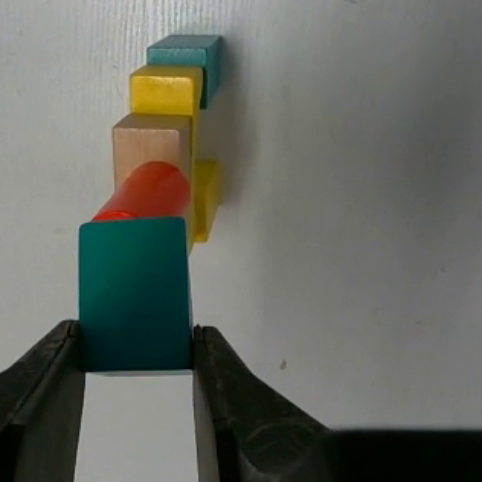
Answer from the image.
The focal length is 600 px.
Query: To end up at the yellow block seen at (x=208, y=170), should the teal cube seen at (x=133, y=266) be nudged left or right?
1. left
2. right
Result: 2.
Query: Is the teal cube seen at (x=133, y=266) less broad than 6 cm?
1. Yes
2. No
Result: 1.
Query: To get the teal cube seen at (x=133, y=266) over to the yellow block seen at (x=208, y=170), would it have to move closer to the camera or farther from the camera?
1. farther
2. closer
Result: 1.
Query: To get the yellow block seen at (x=208, y=170) to the teal cube seen at (x=133, y=266), which way does it have to go in the frame: down or up?
1. down
2. up
Result: 1.
Query: Regarding the picture, is the teal cube seen at (x=133, y=266) down or up from the tan block seen at (x=144, y=139)?
1. up
2. down
Result: 2.
Query: Does the tan block seen at (x=144, y=139) have to move farther from or closer to the camera to get to the teal cube seen at (x=133, y=266)?
1. farther
2. closer
Result: 2.
Query: For horizontal centring in the photo, must the tan block seen at (x=144, y=139) travel left or right?
1. right
2. left
Result: 1.
